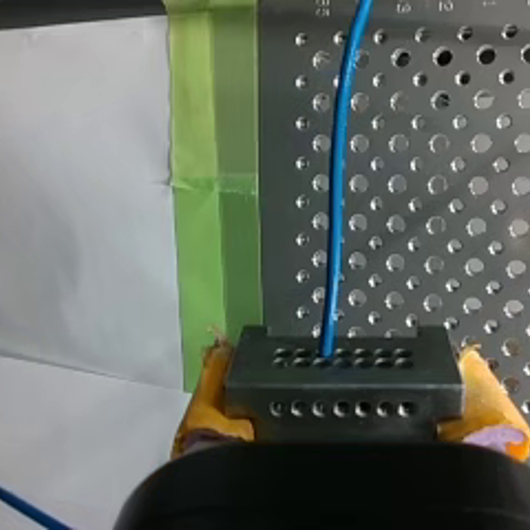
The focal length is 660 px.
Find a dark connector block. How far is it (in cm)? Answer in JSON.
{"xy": [372, 394], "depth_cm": 12.0}
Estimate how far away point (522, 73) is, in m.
0.308
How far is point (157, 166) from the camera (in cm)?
36.8
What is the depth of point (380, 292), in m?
0.346
